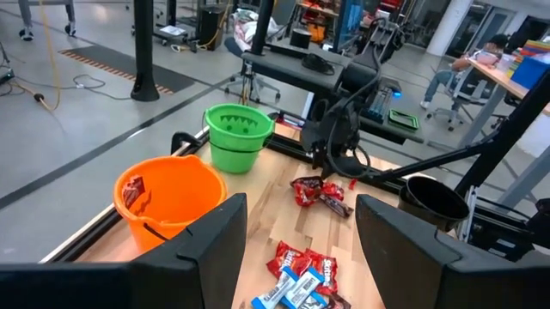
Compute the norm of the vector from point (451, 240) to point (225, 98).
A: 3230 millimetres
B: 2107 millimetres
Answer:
A
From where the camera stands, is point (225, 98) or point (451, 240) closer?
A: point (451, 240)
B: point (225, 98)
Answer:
A
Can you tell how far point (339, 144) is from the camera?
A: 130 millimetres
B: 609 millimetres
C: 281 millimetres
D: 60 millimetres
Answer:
B
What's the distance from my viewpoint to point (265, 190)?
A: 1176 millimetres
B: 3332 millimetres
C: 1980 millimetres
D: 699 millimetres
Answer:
D
